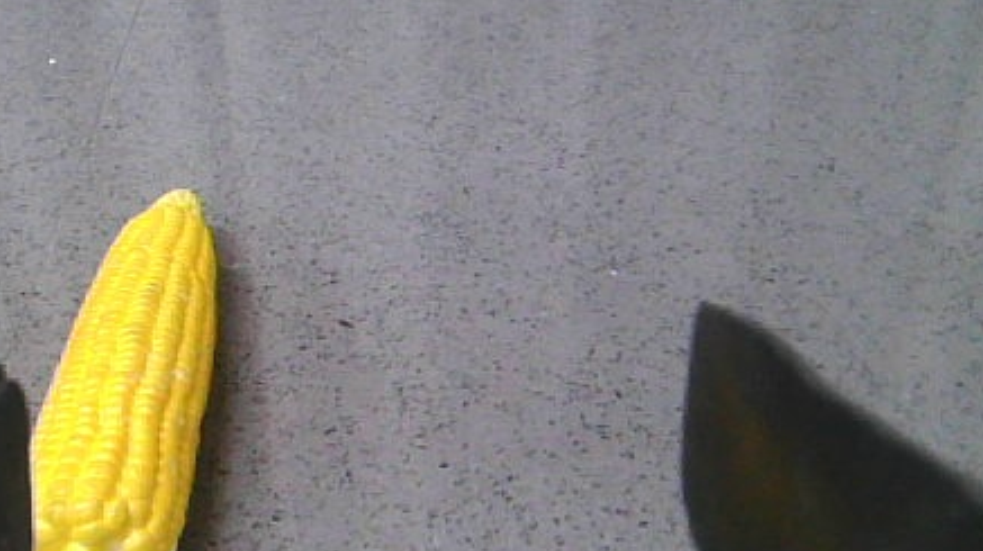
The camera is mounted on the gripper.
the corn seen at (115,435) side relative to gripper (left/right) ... left
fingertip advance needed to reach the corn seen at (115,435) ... 155 millimeters
